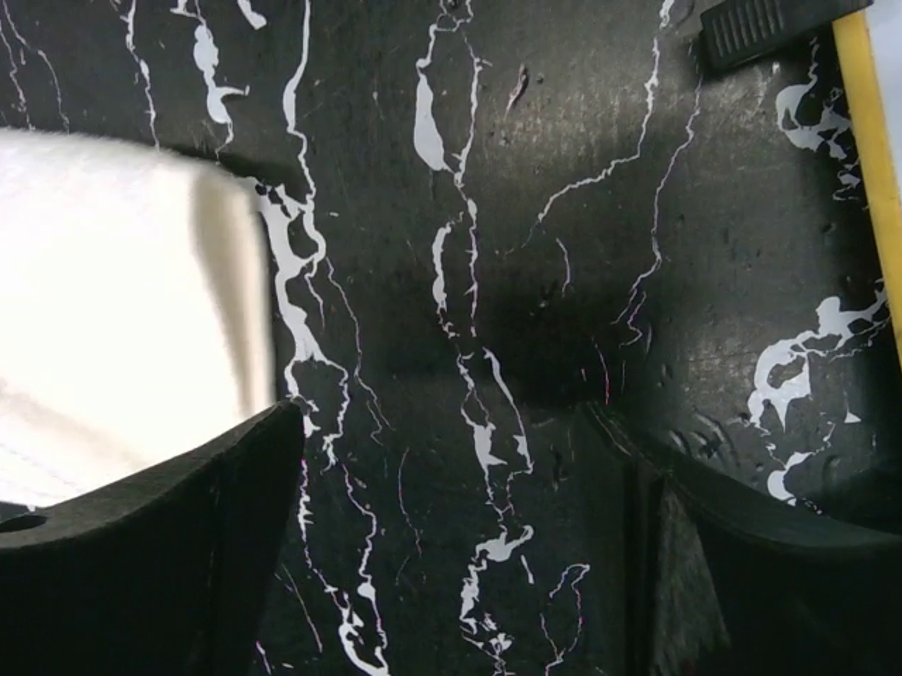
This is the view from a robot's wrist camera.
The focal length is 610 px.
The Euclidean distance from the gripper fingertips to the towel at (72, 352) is 6 inches.
